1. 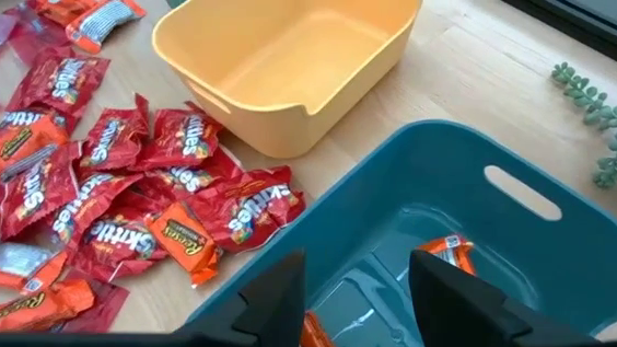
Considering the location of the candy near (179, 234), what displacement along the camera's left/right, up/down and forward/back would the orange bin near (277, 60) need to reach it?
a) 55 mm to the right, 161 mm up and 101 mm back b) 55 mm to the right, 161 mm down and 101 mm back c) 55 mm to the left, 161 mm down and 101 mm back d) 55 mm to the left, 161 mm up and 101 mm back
c
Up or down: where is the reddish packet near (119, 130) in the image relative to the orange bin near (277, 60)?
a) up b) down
b
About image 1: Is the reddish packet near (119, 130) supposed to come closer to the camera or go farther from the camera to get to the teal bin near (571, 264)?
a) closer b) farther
a
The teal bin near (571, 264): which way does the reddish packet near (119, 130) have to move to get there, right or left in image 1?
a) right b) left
a
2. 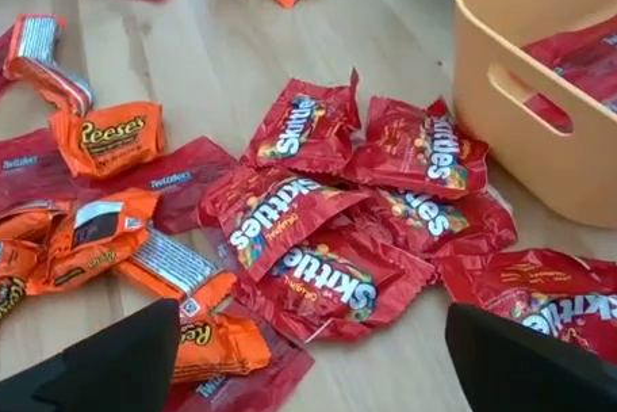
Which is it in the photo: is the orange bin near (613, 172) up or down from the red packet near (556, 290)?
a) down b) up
b
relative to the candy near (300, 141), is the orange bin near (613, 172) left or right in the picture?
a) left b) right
b
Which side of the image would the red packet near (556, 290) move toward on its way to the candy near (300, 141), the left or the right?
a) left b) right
a
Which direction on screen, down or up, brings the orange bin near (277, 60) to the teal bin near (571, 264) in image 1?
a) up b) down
b
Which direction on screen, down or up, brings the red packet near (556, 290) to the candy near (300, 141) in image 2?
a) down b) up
b
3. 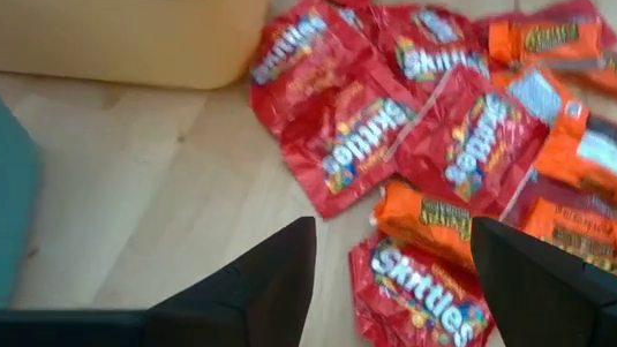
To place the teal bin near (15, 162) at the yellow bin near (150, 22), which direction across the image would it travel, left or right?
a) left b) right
b
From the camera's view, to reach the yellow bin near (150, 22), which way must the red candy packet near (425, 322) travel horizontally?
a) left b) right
a
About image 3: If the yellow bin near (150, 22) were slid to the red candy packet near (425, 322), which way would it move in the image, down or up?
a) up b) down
b
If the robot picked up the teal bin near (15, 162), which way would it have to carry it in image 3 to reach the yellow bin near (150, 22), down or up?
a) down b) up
b
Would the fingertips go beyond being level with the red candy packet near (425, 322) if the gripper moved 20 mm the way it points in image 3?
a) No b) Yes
a
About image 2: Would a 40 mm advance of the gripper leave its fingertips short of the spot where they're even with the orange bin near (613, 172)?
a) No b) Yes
b
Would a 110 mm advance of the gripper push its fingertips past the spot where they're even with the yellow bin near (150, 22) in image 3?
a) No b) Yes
b
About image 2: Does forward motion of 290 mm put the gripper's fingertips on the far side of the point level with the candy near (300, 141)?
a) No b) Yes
b
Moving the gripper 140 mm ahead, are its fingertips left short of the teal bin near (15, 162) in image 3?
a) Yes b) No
b
